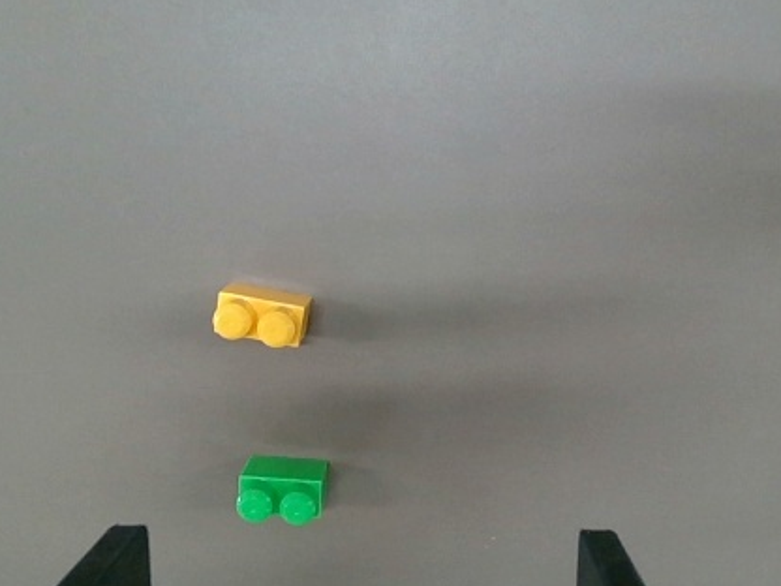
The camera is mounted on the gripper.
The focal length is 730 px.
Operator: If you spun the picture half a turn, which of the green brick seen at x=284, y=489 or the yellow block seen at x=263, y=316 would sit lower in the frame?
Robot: the yellow block
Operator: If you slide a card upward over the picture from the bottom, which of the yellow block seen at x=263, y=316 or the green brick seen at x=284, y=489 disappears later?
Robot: the yellow block
